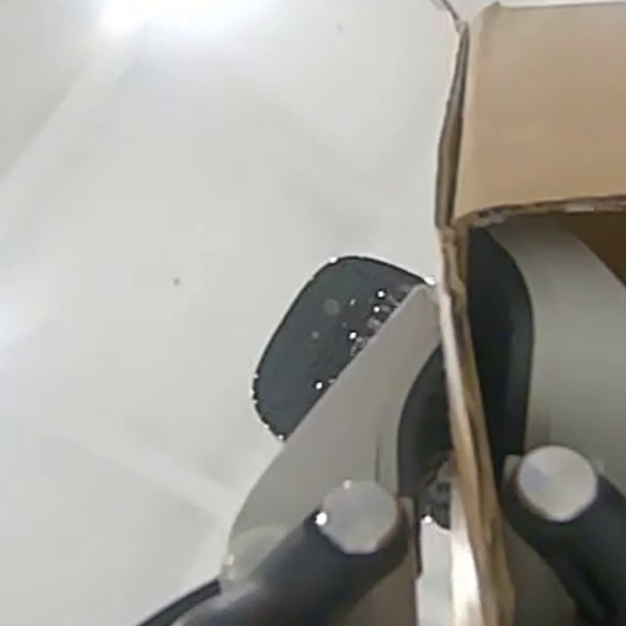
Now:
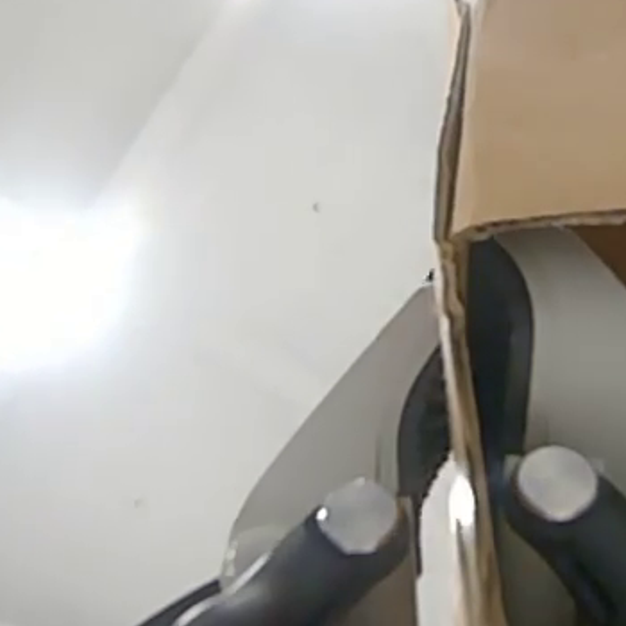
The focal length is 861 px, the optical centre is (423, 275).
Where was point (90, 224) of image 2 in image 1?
out of view
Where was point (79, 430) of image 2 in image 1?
out of view
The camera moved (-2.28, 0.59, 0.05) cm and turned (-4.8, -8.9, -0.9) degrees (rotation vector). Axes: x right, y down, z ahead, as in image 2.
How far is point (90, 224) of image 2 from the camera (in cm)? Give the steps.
Same point in image 1: out of view, so can't triangulate
Depth by eye ≈ 399.9 cm
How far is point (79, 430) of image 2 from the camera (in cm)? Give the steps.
Same point in image 1: out of view, so can't triangulate
Depth by eye ≈ 406.9 cm
